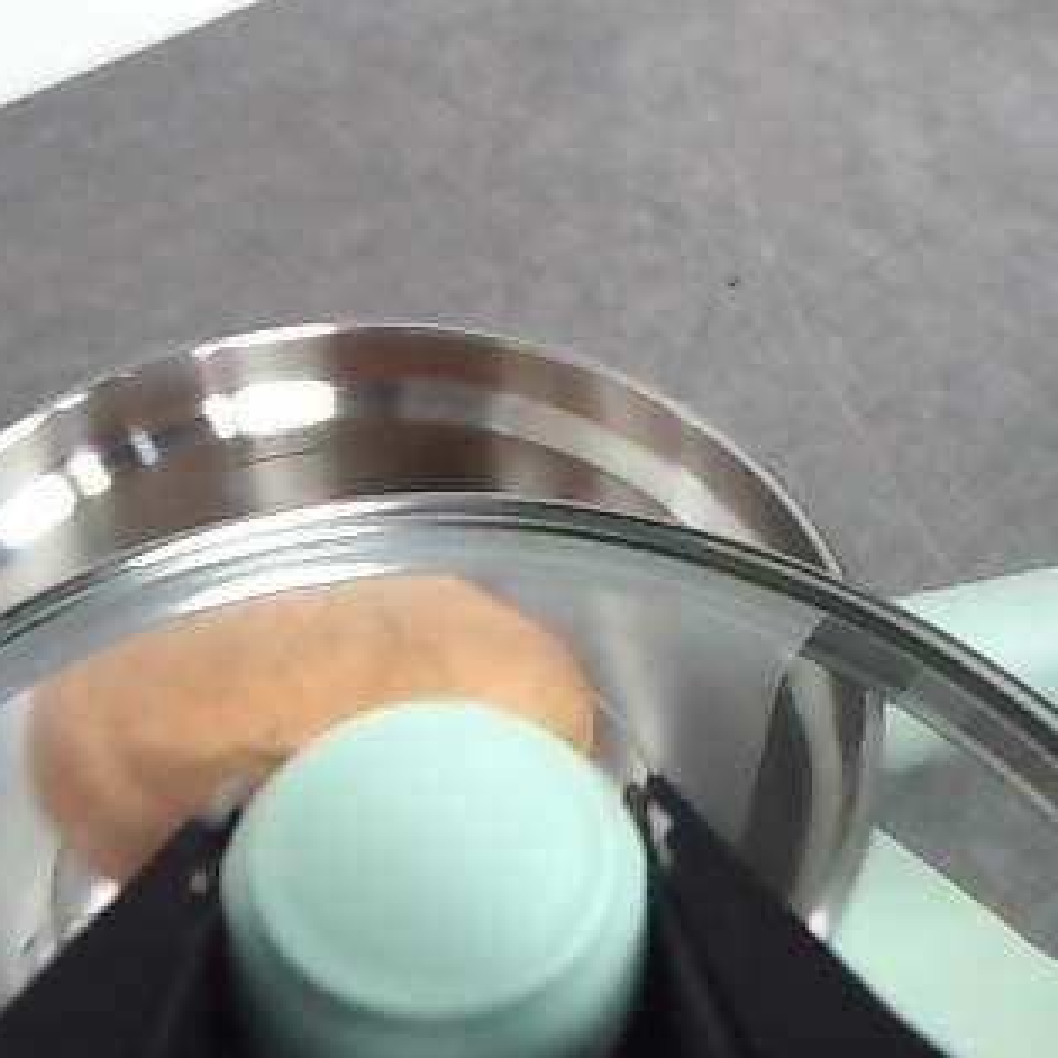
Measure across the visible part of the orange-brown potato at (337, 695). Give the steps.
Actual size: about 6.4 cm
Edges: (34, 780), (553, 636)
Size in the image = sqrt((553 - 34)^2 + (780 - 636)^2) = 539 px
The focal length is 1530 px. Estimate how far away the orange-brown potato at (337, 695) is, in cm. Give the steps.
Depth = focal length * actual size / size in the image = 1530 * 6.4 / 539 = 18.2 cm
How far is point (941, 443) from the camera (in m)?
0.480
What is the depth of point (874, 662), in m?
0.179
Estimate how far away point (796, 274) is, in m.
0.546
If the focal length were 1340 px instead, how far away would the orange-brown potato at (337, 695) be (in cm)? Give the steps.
Depth = focal length * actual size / size in the image = 1340 * 6.4 / 539 = 15.9 cm
